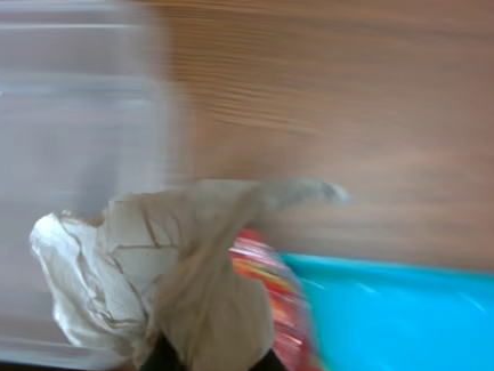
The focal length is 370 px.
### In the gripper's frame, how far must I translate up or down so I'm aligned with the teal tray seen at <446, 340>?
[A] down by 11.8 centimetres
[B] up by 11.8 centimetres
[A]

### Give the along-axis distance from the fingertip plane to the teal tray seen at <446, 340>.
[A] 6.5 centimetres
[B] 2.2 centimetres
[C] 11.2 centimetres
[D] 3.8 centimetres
[C]

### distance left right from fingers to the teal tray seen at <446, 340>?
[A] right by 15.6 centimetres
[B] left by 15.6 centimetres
[A]

